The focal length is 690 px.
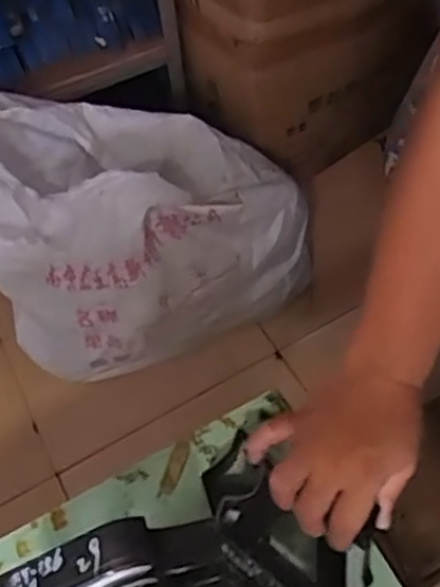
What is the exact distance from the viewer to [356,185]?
1.898 metres

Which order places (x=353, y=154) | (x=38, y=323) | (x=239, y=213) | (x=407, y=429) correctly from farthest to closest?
(x=353, y=154), (x=38, y=323), (x=239, y=213), (x=407, y=429)

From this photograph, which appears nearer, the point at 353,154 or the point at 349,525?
the point at 349,525

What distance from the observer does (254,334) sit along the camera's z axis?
1510 millimetres

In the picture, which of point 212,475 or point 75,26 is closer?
point 212,475

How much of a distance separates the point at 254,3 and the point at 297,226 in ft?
1.425

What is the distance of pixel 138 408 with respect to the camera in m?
1.451

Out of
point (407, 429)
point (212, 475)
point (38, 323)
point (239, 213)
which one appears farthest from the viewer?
point (38, 323)

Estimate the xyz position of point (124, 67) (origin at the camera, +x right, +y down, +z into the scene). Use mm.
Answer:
(-196, -466, 1407)

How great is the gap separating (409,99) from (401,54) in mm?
451

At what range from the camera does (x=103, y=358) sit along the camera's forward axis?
1361 millimetres

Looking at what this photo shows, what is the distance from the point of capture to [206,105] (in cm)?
151.2

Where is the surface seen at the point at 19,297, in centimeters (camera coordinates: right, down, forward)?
(-35.5, 0.4, 127.0)

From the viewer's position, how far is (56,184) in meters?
1.400

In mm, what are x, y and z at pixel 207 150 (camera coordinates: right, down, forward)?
(-23, -282, 1351)

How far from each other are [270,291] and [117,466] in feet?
1.511

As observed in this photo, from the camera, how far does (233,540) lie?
51.1 cm

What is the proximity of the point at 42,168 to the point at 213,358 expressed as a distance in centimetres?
51.8

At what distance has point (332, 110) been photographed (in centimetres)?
152.7

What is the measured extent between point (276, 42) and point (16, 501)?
995mm

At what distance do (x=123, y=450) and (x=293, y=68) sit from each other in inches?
32.97

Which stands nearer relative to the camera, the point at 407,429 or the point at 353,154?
the point at 407,429

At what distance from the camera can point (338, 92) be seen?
147.7cm
